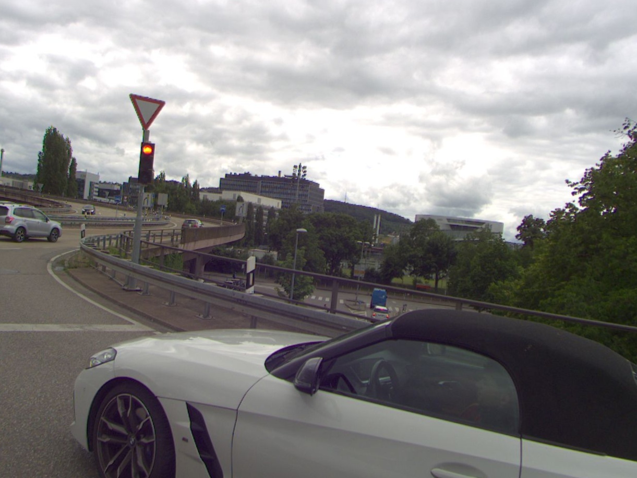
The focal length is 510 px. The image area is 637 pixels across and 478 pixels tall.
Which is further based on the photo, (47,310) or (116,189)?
(116,189)

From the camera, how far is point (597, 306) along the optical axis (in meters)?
15.5

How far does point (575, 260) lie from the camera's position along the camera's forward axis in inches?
736

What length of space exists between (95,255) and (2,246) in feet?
31.2

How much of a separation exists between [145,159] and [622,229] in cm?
1504

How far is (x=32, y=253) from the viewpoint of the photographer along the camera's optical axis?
18819 millimetres

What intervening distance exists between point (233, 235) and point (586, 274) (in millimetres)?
37879

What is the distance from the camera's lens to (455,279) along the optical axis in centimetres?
6146

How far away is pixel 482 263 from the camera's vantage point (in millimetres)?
54237

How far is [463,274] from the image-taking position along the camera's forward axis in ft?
201

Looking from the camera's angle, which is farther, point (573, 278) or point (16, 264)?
point (573, 278)

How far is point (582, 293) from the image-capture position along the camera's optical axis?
56.4 feet

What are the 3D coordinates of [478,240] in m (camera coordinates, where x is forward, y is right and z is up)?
(64.52, 19.41, -0.18)

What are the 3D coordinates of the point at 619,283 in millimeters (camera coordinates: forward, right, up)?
(17060, 9508, -1352)

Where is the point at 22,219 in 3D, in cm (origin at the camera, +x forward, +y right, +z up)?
(2295, -1373, 88)

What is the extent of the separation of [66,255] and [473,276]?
42474 mm

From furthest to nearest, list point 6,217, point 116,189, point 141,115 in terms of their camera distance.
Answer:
1. point 116,189
2. point 6,217
3. point 141,115

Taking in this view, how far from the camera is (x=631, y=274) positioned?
17.4 metres

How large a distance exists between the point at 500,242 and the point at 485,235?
306 inches

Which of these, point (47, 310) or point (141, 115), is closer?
point (47, 310)

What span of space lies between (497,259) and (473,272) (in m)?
2.54

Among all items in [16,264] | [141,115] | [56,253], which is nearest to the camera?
[141,115]

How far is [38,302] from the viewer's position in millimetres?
8766
